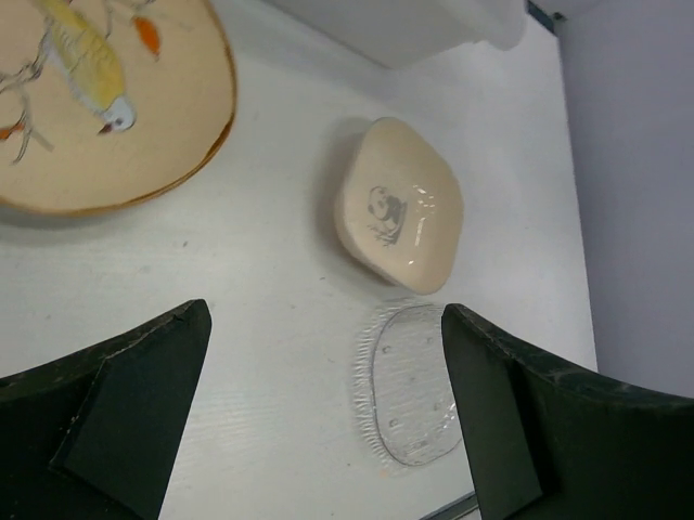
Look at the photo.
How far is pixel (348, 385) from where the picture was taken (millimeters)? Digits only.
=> 357
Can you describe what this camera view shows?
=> Several dishes sit on a white surface: a decorated plate partly out of view, a small cream dish and a clear dish with a ridged edge. Two dark gripper fingers reach in from the bottom, and part of a white object shows at the top.
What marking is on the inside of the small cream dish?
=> It has a small grey drawing that looks like a panda.
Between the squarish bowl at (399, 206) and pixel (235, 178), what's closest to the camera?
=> pixel (235, 178)
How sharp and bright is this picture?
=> It is slightly soft and grainy, with dull, fairly even light.
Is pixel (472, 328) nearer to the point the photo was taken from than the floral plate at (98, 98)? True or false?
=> True
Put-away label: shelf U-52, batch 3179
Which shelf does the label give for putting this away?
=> Shelf U-52
